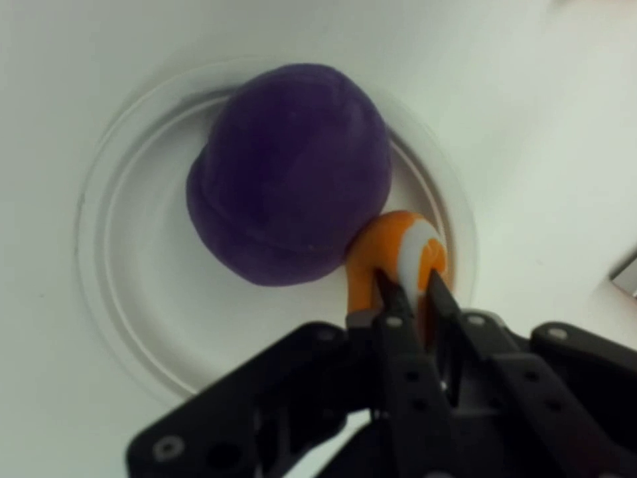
How far is the purple ball at (296,172) from me, looking through this camera? Roughly is fine.
15 centimeters

How far from the camera would you say the plate at (152,285) is? Roughly is fine.
23 centimeters

Is pixel (158,223) less than 9.4 centimeters out from the lens? Reply YES or NO.
NO

How far away from the viewer does pixel (255,201) sit? Roughly is fine.
16 centimeters

distance camera pixel (77,144)
Roughly is fine.
22 centimeters

I need to know: is pixel (327,178) over 20 centimeters from the camera? Reply YES or NO.
NO

